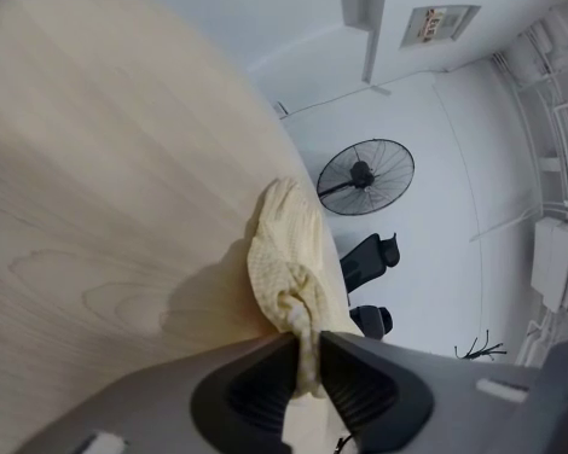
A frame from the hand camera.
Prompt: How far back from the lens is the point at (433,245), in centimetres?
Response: Approximately 146.8 cm

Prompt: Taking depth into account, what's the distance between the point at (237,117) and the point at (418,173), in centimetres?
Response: Approximately 171.6 cm

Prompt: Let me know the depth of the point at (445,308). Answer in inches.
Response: Approximately 60.0 in

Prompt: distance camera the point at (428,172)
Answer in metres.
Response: Approximately 1.353 m

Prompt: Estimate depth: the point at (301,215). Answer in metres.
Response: Approximately 0.329 m

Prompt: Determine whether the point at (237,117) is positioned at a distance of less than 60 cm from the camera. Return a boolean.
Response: True

